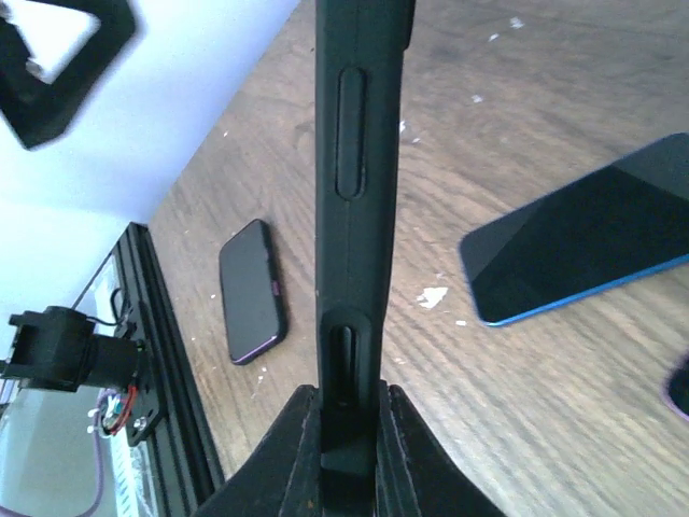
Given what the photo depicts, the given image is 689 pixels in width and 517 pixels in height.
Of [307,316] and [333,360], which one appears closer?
[333,360]

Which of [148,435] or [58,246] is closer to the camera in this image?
[148,435]

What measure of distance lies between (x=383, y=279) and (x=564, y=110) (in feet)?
0.946

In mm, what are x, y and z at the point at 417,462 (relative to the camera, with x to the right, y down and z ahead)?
(11, 30, 61)

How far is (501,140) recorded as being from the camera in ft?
1.035

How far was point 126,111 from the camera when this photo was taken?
646 millimetres

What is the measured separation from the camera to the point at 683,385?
19.8cm

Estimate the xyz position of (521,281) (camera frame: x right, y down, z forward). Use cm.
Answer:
(11.2, 1.5, 26.3)

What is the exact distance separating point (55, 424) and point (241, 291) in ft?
1.554

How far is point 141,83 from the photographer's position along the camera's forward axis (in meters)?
0.633

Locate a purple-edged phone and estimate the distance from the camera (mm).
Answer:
(250, 294), 429 mm

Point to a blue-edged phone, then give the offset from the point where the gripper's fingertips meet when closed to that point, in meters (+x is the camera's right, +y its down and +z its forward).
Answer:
(581, 242), offset (0.140, -0.044, 0.152)

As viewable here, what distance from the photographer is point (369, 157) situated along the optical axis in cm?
6.1

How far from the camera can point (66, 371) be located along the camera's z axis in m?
0.432

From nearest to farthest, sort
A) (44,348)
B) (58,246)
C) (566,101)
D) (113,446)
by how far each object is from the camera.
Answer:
(566,101), (44,348), (113,446), (58,246)

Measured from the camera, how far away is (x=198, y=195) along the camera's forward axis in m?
0.610

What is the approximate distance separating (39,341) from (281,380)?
0.256 meters

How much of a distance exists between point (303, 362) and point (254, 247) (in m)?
0.146

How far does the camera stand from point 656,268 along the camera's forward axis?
0.219 meters
